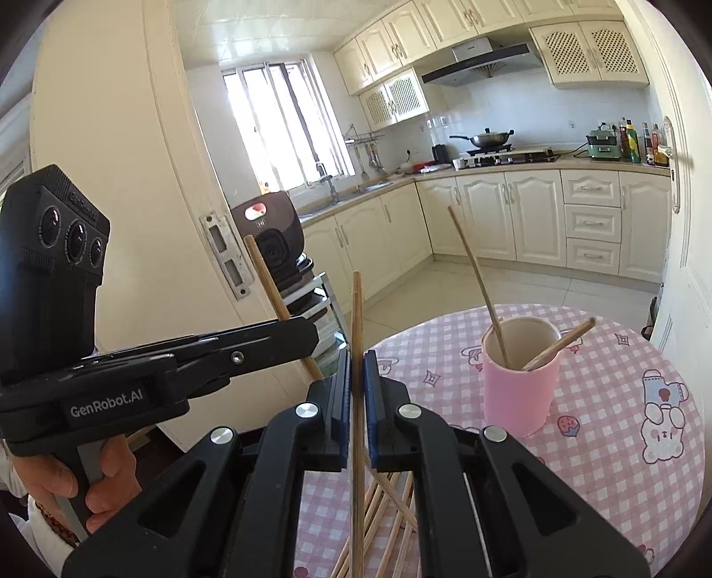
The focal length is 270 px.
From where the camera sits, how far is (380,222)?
1.974m

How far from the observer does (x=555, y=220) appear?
1.384m

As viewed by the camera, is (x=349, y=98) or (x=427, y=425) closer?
(x=427, y=425)

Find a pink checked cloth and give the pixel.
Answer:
[615,445]

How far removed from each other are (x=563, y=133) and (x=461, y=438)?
7.662ft

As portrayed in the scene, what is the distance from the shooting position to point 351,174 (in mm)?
2434

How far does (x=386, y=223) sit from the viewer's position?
2.008m

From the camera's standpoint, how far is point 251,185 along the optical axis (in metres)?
1.884

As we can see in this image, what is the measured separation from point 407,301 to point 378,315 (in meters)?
0.241

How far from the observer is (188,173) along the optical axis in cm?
32.5

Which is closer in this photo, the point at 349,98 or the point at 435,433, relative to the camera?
the point at 435,433

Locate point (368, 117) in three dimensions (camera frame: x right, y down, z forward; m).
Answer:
(0.145, -1.748, 2.394)

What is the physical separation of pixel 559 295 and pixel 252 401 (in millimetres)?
1739

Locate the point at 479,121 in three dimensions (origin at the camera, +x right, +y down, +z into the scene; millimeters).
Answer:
(1067, -1429, 1840)

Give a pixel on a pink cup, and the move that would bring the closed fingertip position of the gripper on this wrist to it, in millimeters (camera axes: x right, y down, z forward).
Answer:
(520, 391), offset (143, 52, 65)

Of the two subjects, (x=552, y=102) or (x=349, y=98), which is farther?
(x=349, y=98)

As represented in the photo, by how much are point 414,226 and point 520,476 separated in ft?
7.427

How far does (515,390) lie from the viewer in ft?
0.645

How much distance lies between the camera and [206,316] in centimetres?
37.0
